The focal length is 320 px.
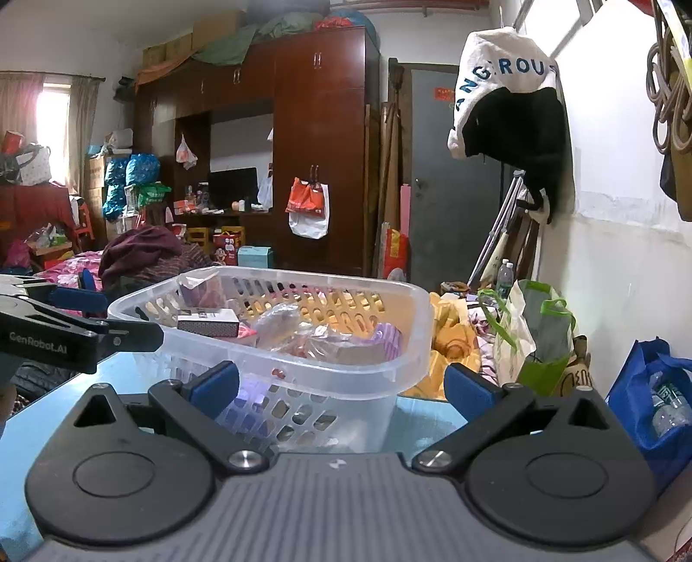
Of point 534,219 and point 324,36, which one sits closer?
point 534,219

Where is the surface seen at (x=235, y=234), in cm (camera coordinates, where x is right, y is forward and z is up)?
(-91.9, 267.0, 46.4)

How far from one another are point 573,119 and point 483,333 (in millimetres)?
886

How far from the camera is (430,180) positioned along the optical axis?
8.094 ft

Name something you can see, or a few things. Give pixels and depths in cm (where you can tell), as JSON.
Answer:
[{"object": "blue bag", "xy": [640, 388]}, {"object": "light blue tabletop", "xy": [43, 415]}, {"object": "grey KENT box", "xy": [207, 321], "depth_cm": 26.4}, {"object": "translucent white plastic basket", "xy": [414, 327]}]

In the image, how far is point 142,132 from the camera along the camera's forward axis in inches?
109.74

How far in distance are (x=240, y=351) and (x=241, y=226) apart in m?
2.749

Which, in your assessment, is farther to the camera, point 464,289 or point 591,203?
point 464,289

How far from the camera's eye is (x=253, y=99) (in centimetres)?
235.6

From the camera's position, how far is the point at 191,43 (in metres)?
2.332

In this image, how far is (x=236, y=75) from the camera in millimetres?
2319

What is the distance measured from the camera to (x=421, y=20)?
2.191 m

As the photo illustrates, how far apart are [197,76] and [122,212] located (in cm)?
154.3

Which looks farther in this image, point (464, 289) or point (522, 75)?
point (464, 289)

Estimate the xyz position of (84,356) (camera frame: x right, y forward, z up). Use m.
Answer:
(-0.118, 0.111, -0.031)

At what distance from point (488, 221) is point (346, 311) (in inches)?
97.23

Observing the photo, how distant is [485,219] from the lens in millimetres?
2437

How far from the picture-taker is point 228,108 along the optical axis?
8.348 ft
